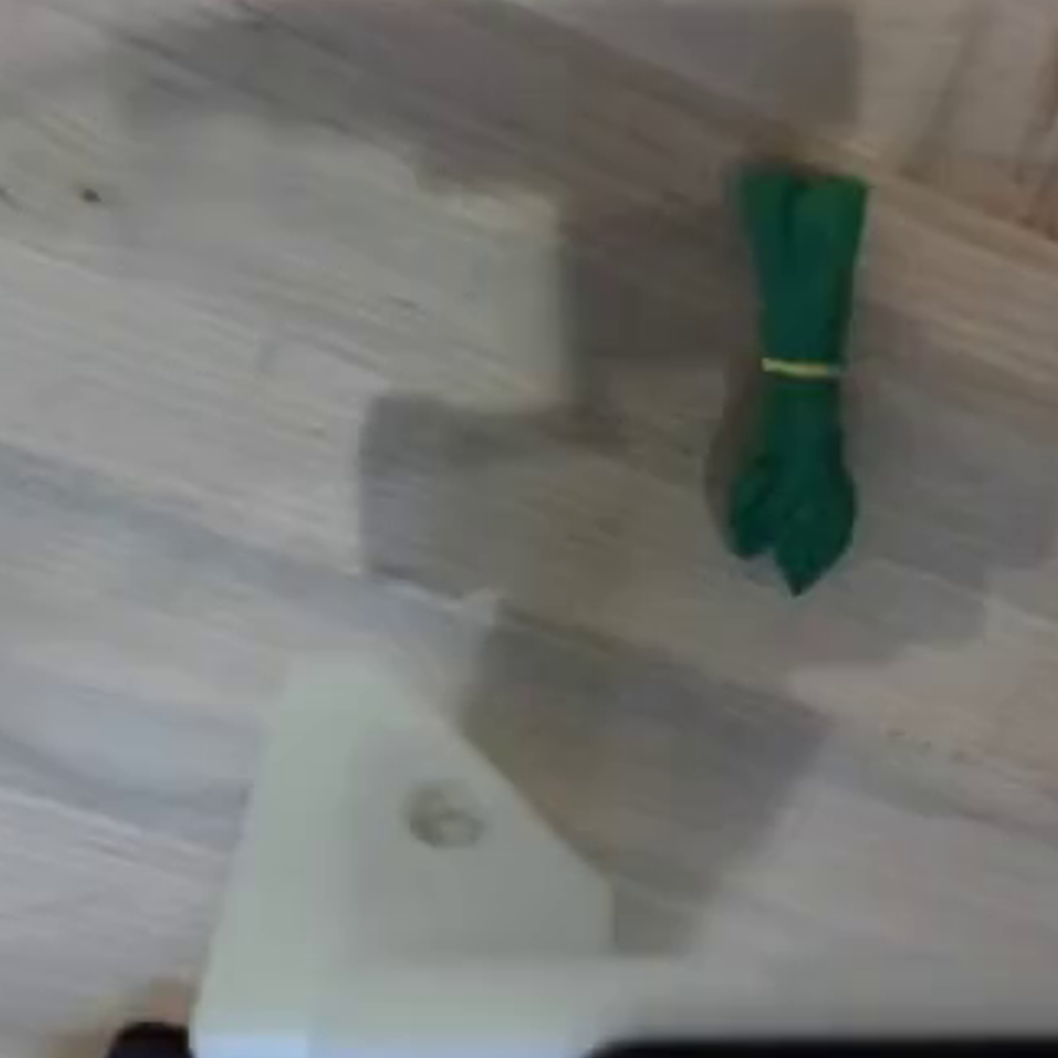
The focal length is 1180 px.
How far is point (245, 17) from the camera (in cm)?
27.9
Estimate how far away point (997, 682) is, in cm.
32.8
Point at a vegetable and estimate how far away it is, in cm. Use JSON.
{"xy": [792, 411], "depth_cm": 30.1}
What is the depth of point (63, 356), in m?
0.29
